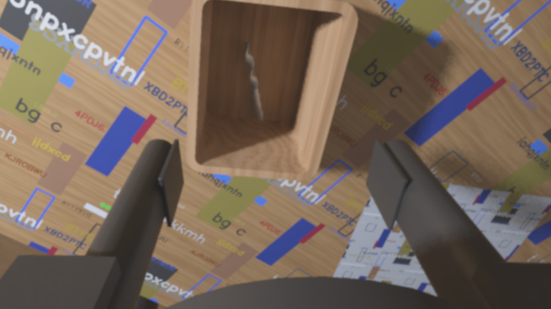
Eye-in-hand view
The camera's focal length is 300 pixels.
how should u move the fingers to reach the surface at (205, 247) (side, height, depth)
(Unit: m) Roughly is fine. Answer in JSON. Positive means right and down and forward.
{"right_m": -0.06, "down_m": 0.24, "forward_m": 0.15}
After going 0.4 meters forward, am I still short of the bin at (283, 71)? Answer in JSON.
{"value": false}
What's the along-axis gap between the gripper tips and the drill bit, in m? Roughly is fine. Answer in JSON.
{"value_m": 0.15}
